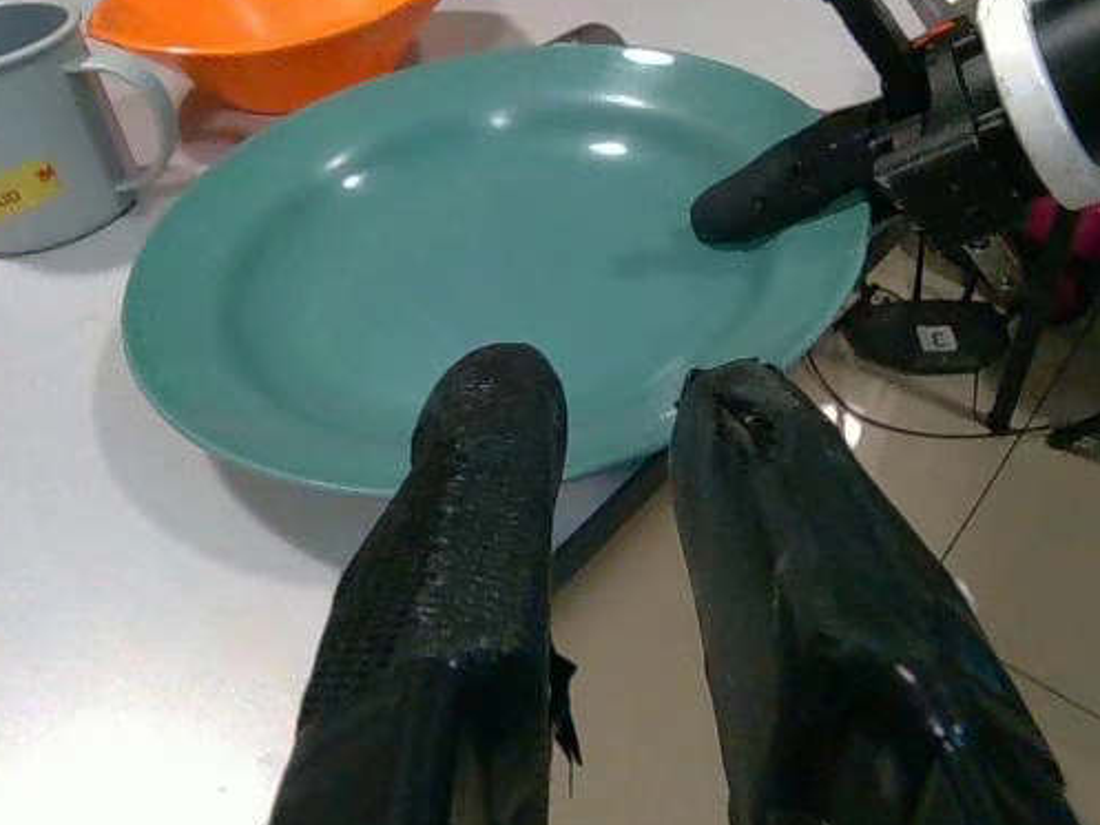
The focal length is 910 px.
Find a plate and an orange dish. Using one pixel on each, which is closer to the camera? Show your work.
Plate: at (450, 209), depth: about 32.4 cm
Orange dish: at (282, 16), depth: about 47.7 cm
Compare the depths: 32.4 < 47.7
Closer: plate
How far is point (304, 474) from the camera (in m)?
0.207
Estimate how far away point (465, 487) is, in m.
0.070
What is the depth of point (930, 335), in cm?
119.4
